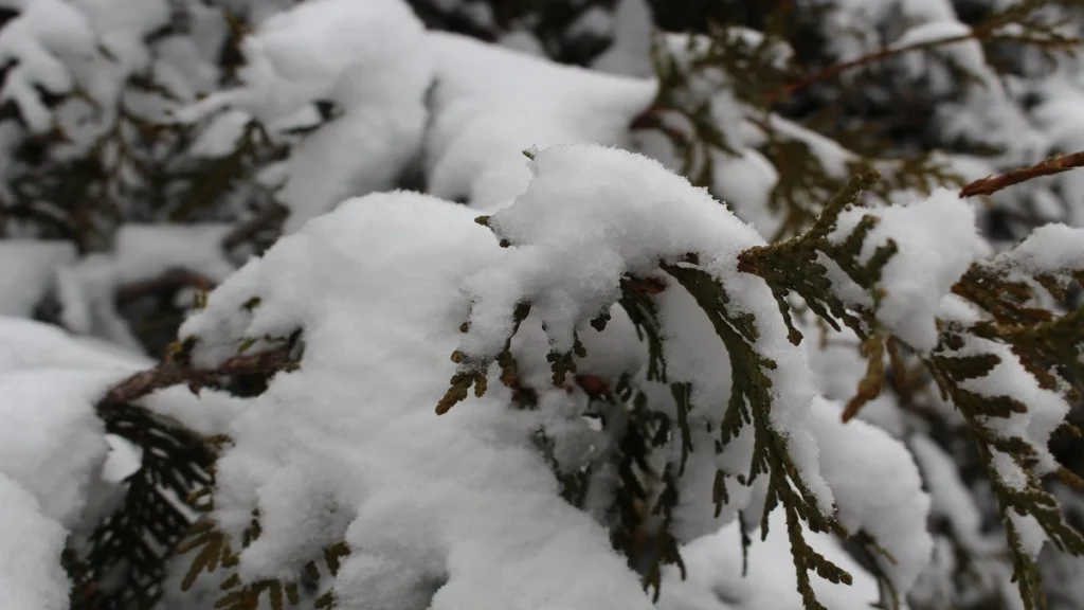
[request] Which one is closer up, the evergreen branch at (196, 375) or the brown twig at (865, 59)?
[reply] Going with the evergreen branch.
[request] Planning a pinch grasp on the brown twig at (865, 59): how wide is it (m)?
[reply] 0.003m wide.
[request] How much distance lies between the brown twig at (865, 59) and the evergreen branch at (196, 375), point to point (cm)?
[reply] It's about 24.8cm.
